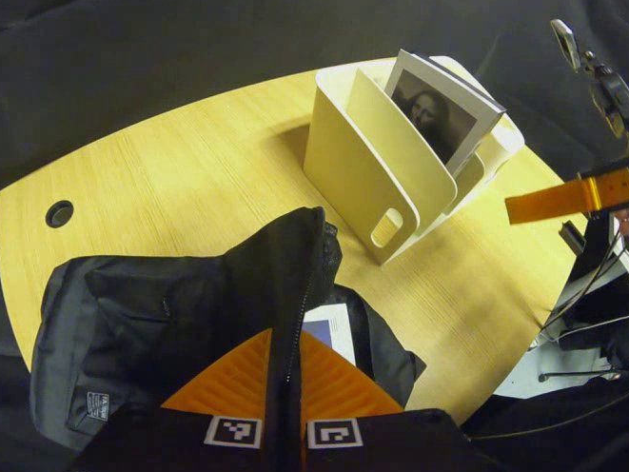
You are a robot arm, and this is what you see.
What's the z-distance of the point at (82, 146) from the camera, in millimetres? ~423 millimetres
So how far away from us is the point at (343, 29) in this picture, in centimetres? ~51.7 centimetres
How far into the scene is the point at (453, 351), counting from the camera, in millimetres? ~382 millimetres
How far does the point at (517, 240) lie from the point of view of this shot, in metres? ~0.505 metres
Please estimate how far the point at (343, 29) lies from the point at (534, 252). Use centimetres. ~66.3 centimetres
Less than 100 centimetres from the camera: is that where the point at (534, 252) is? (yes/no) yes
